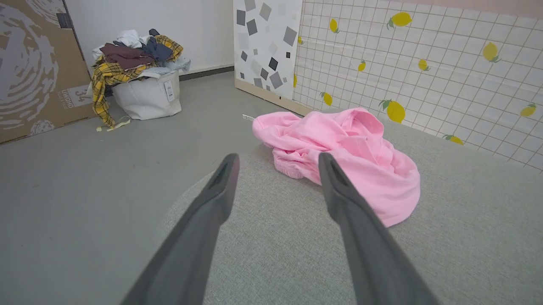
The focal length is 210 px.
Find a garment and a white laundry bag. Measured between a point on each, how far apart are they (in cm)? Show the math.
Garment: pixel (344, 148), depth ≈ 27.9 cm
White laundry bag: pixel (146, 95), depth ≈ 108.3 cm
Gap in the image plane ≈ 79.8 cm
Depth gap = 108.3 − 27.9 = 80.4 cm
Total distance = √(gap in the image plane² + depth gap²) = √(79.8² + 80.4²) = 113.3 cm
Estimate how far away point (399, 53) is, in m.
0.812
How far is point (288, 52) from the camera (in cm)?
114.9
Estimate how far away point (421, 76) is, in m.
0.793
